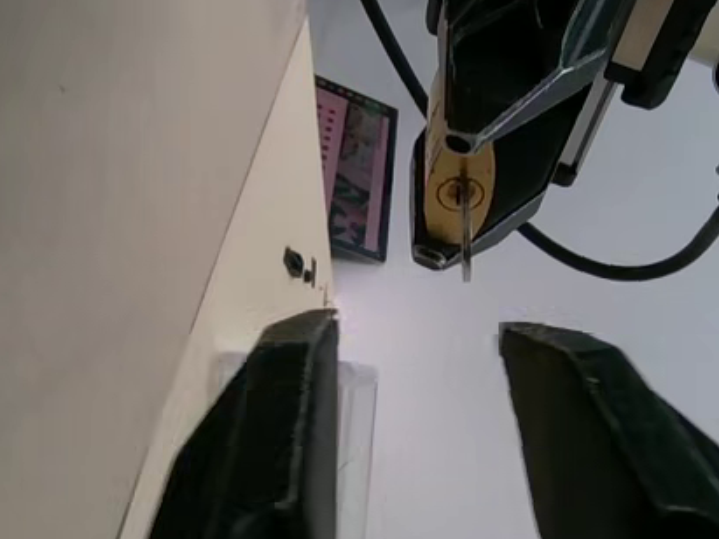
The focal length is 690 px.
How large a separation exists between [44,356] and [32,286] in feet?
0.087

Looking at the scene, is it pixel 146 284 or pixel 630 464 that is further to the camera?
pixel 146 284

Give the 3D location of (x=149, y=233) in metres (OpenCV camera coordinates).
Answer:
(-0.096, -0.016, 0.322)

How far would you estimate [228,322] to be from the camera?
0.455m

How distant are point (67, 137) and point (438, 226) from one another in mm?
181

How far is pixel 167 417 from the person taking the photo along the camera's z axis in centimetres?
36.0

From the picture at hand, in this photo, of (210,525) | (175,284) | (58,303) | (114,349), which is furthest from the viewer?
(175,284)

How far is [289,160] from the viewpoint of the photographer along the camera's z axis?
23.29 inches

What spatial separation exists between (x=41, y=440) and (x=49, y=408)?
0.037 ft

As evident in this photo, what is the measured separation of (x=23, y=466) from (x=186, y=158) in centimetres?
17.9

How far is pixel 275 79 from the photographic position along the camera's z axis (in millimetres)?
533

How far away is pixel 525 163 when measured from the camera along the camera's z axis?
0.128 m

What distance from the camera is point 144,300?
320 mm

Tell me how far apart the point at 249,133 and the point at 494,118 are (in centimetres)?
39.8

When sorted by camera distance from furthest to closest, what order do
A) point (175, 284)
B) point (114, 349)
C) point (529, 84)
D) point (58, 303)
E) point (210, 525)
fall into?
1. point (175, 284)
2. point (114, 349)
3. point (58, 303)
4. point (529, 84)
5. point (210, 525)

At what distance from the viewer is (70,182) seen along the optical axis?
253 mm

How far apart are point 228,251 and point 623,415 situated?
1.285ft

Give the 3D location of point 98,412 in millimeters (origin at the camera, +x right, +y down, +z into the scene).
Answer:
(-107, 59, 285)

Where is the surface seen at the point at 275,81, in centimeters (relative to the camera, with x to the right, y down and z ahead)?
(-6.2, -14.2, 53.3)

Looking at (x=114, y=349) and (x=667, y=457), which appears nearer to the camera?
(x=667, y=457)

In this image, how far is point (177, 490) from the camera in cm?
6.9

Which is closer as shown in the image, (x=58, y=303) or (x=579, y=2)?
(x=579, y=2)

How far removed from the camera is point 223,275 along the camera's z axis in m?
0.436
